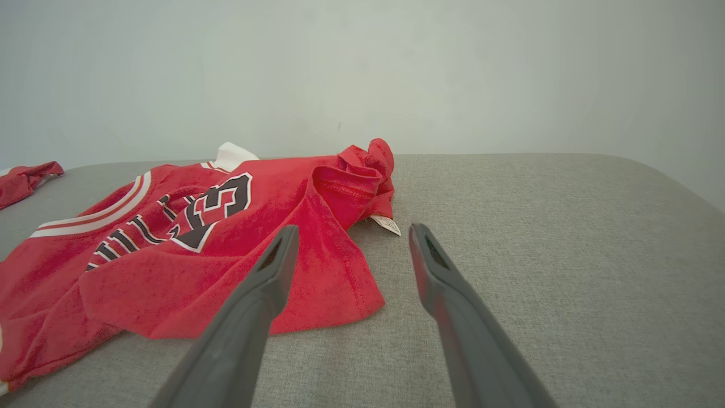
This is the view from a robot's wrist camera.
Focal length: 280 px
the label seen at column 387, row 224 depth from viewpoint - 25.1cm.
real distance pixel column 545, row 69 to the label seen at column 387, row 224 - 42.9cm.
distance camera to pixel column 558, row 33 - 42.1cm.
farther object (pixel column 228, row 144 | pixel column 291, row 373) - Pixel column 228, row 144.
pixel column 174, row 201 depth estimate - 28.1cm.
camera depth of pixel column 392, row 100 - 51.8cm.
